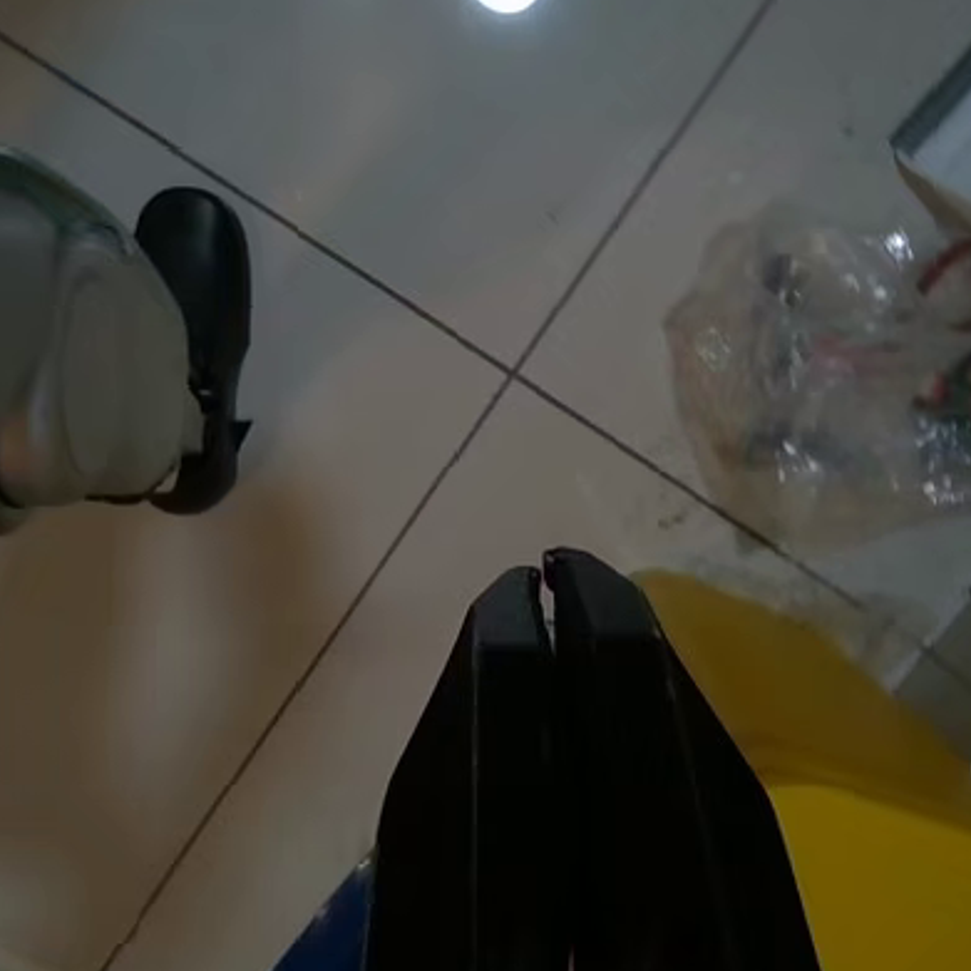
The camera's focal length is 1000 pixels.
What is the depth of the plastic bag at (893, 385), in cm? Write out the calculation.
Physical size ≈ 17.8 cm
Edge pixels: (861, 232), (923, 520)
Size in the image = √((923 − 861)² + (520 − 232)²) = 295 px
Distance from the camera = focal length × physical size ÷ size in the image = 1000 × 17.8 ÷ 295 = 60.3 cm
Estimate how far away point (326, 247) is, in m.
0.62
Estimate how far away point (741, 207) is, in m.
0.62
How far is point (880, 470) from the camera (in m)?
0.59
